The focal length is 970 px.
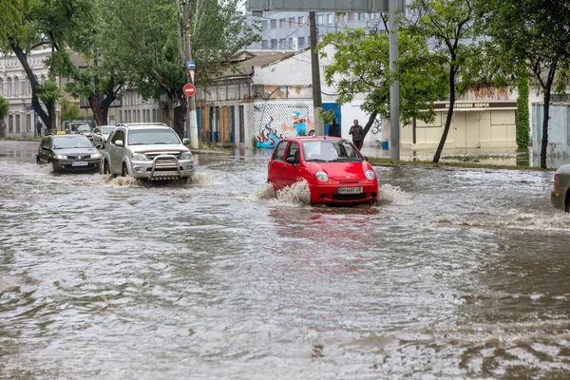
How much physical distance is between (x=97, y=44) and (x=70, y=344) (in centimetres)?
5769

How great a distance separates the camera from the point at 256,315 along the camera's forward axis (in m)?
8.88

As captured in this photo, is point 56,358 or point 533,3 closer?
point 56,358

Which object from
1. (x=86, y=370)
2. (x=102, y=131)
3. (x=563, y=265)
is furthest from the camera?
(x=102, y=131)

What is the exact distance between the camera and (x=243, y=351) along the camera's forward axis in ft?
24.6

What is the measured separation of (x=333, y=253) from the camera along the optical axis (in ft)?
42.8

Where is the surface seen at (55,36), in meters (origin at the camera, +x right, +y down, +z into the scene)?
(-15.95, -10.66, 67.25)

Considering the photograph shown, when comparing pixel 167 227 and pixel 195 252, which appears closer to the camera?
pixel 195 252

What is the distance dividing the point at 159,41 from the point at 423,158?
1901 centimetres

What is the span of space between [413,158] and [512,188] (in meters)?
18.5

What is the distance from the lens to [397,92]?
113 feet

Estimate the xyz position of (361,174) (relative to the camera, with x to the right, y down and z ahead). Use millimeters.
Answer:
(1571, -322, 19875)

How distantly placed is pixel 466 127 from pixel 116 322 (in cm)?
5071

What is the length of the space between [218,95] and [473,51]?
31.8m

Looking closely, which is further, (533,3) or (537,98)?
(537,98)

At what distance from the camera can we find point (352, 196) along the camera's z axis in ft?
64.4

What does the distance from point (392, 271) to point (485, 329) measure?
3307 millimetres

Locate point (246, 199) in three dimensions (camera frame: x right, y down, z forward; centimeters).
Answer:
(-88, 21, 2220)

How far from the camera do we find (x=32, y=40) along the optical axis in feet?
230

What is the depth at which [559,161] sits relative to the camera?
35.3m

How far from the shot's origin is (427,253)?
42.3 feet

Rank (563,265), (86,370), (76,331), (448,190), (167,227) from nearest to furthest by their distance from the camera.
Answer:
1. (86,370)
2. (76,331)
3. (563,265)
4. (167,227)
5. (448,190)

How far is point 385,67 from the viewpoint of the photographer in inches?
1421
